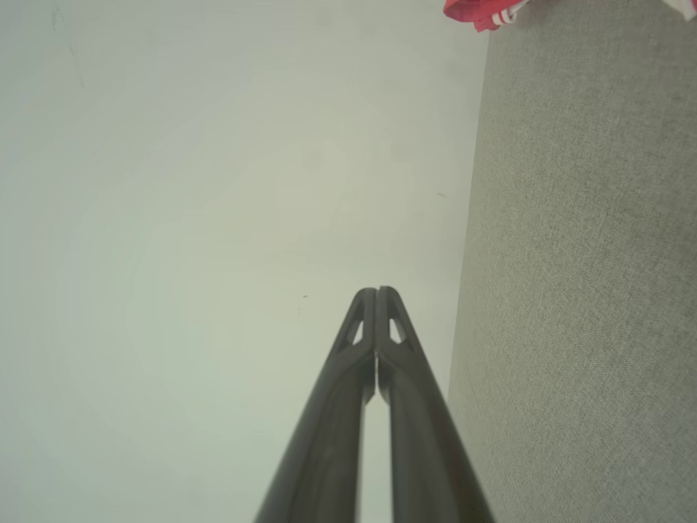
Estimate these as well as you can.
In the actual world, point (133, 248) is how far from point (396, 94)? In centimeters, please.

Straight line: 37.0cm.

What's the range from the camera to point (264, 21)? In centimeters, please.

About 41.6cm from the camera.

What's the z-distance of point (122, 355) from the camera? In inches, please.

It's about 19.8in away.

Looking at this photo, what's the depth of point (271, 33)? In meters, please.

It's 0.419m away.

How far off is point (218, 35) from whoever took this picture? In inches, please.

Roughly 16.8in.

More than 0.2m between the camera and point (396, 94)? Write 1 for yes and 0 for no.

1

